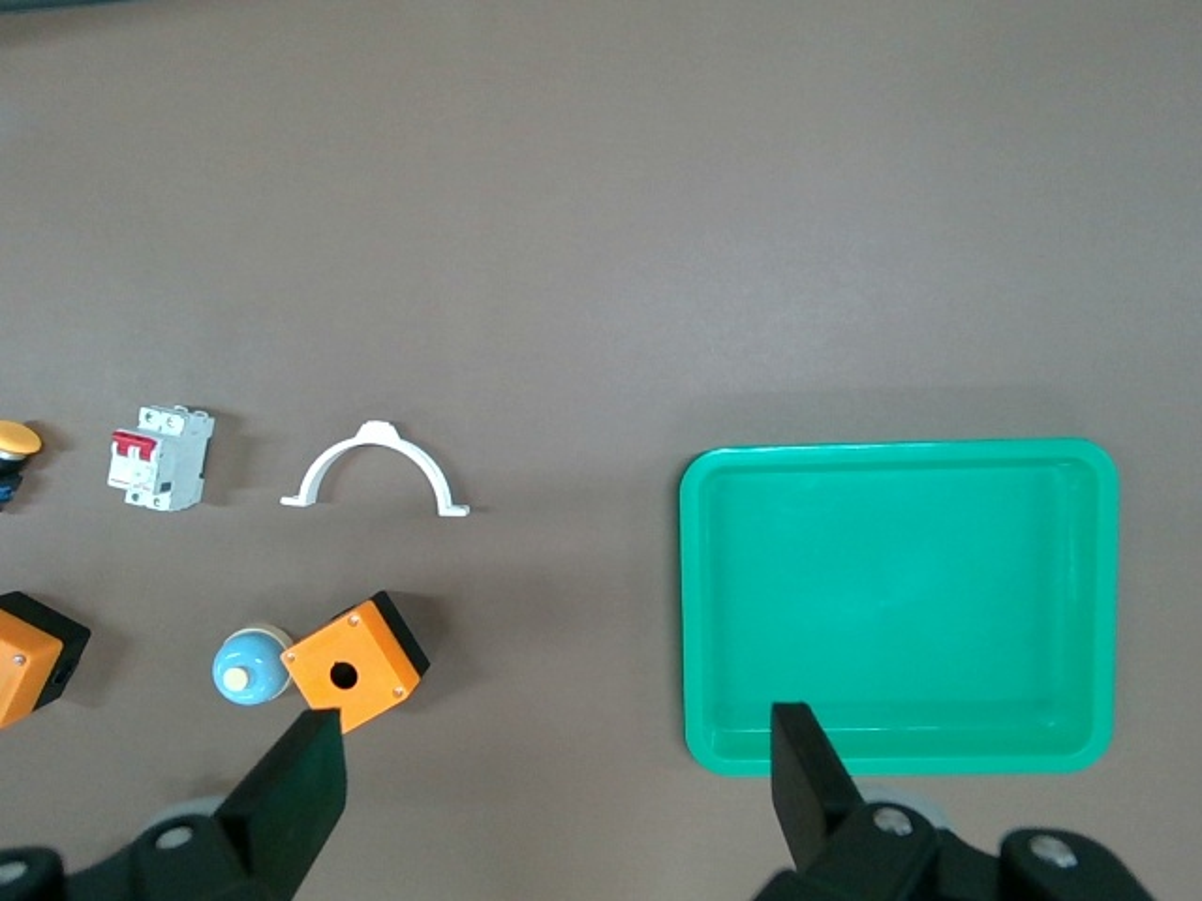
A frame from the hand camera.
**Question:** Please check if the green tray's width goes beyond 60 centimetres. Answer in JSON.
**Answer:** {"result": false}

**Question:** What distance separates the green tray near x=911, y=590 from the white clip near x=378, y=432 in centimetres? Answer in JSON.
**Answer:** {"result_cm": 44.7}

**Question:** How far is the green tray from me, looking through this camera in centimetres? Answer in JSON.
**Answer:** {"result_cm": 58.4}

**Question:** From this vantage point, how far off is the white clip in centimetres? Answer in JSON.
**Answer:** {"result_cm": 58.1}

